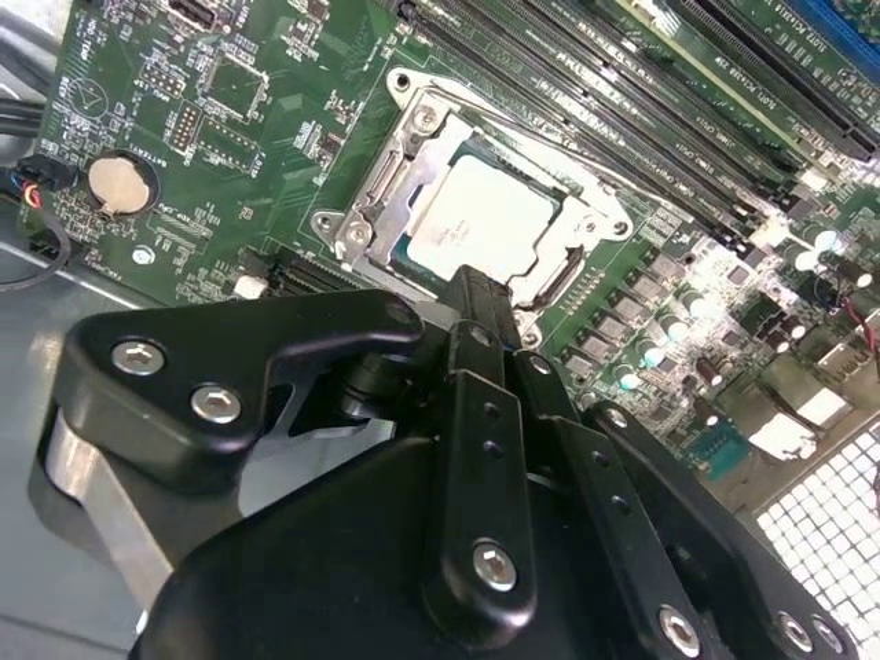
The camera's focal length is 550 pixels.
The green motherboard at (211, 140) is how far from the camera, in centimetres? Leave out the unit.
18.8
